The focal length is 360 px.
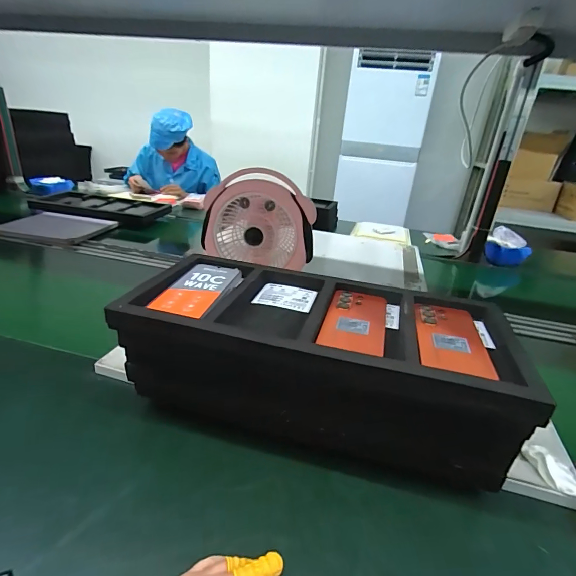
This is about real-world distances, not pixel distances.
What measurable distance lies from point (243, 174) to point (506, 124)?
0.872 m

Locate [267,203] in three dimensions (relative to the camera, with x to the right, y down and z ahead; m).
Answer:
(-0.045, -0.184, 0.790)

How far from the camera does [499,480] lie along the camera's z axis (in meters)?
0.411

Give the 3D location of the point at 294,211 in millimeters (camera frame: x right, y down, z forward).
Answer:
(14, -166, 791)

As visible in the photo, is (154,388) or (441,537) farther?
(154,388)

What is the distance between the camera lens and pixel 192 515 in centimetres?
40.7

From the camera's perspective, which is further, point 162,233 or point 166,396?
point 162,233

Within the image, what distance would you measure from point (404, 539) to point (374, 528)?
3.2cm

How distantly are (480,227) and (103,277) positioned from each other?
1234mm

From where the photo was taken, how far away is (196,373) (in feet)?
1.520

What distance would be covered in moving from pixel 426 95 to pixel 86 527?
236.4 centimetres

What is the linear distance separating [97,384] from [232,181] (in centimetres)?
48.4

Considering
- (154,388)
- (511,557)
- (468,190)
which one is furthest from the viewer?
(468,190)

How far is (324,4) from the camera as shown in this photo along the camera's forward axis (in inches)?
35.91

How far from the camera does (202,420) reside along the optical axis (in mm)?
506

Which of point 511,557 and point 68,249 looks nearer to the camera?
point 511,557

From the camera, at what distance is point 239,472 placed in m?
0.451

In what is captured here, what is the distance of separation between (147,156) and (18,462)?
5.777ft

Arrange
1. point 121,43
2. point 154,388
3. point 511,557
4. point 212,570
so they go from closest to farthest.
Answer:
point 212,570 < point 511,557 < point 154,388 < point 121,43

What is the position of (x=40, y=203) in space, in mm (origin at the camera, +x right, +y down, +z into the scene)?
(-956, -325, 1399)

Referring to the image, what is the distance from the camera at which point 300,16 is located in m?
1.016

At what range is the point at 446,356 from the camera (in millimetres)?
407

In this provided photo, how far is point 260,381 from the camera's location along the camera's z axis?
1.415ft
